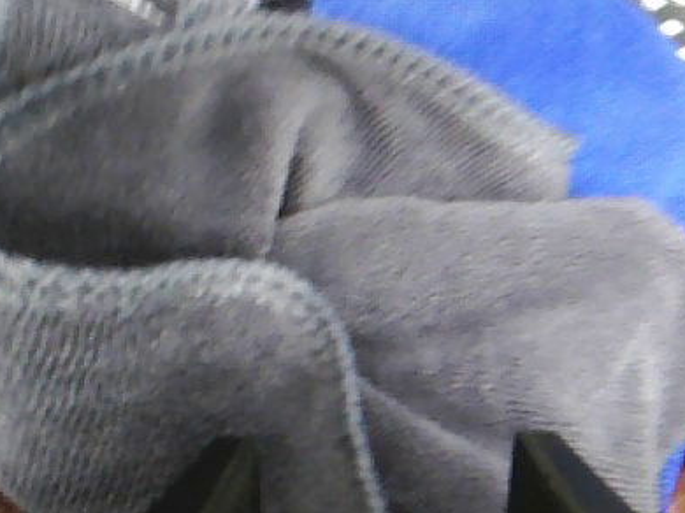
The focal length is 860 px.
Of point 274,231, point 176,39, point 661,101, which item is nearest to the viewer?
point 176,39

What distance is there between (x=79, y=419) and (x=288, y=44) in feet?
0.22

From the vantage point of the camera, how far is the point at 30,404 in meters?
0.12

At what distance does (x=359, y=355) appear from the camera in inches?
7.05

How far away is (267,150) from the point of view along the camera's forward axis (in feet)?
0.49

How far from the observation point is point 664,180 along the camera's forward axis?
0.21 metres

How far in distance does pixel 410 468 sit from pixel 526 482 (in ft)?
0.21

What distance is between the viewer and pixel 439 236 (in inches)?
6.61

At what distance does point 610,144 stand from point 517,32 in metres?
0.04

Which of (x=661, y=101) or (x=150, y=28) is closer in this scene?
(x=150, y=28)

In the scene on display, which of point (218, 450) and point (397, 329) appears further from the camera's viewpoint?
point (397, 329)

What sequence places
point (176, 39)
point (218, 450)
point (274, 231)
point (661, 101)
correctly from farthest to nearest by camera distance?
point (661, 101), point (274, 231), point (176, 39), point (218, 450)

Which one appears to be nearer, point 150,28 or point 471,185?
point 150,28

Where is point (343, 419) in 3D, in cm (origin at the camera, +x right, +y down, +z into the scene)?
(0.0, 2.2, 11.5)

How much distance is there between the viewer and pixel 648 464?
0.579 feet

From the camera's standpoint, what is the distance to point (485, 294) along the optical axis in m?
0.17

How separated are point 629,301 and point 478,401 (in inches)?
1.40

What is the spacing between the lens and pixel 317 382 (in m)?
0.13

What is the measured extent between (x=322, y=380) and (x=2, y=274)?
45 mm

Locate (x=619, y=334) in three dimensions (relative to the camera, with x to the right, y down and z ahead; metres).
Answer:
(0.055, 0.015, 0.169)

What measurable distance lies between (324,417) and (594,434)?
70 millimetres

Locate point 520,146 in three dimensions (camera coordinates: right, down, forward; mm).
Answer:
(34, -21, 163)

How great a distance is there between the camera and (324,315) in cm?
12.7
